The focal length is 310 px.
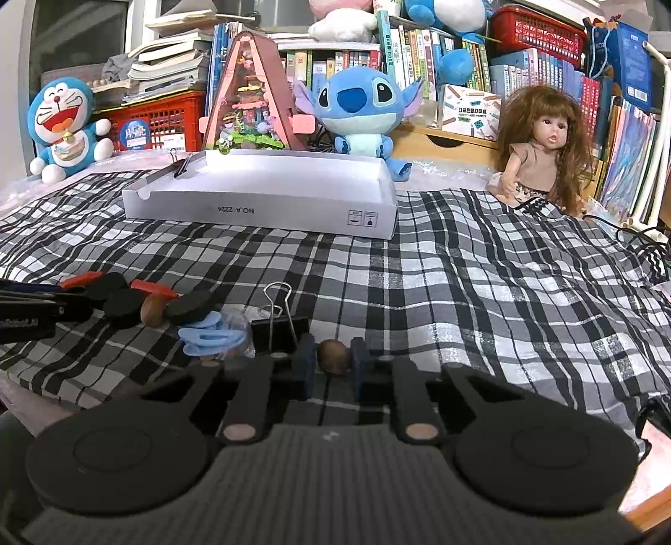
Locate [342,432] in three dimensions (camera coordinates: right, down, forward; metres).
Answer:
(0.002, 0.033, 0.057)

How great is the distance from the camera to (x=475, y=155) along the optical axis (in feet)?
1.74

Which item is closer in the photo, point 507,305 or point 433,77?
point 507,305

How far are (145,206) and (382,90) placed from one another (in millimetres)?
371

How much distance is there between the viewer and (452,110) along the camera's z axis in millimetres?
508

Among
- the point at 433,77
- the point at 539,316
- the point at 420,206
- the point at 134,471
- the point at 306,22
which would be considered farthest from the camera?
the point at 306,22

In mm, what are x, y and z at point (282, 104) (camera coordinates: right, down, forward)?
(-83, -274, 472)

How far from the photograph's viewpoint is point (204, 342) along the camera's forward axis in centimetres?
15.7

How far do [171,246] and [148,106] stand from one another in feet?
1.69

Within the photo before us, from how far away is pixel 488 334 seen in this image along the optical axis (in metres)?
0.18

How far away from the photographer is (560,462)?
0.04 metres

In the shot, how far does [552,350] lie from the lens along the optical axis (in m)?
0.17

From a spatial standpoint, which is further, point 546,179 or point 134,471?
point 546,179

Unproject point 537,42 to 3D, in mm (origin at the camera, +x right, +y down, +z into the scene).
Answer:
(424, -466, 411)

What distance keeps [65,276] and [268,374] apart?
10.07 inches

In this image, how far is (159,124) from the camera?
56.9cm

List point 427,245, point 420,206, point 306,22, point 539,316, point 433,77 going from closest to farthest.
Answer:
point 539,316 → point 427,245 → point 420,206 → point 433,77 → point 306,22

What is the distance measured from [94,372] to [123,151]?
0.68m

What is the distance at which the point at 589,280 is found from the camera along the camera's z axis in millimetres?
256

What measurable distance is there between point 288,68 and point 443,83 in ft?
1.02

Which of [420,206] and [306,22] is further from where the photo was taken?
[306,22]

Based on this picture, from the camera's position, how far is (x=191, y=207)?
0.945ft

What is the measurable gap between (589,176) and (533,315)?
16.58 inches
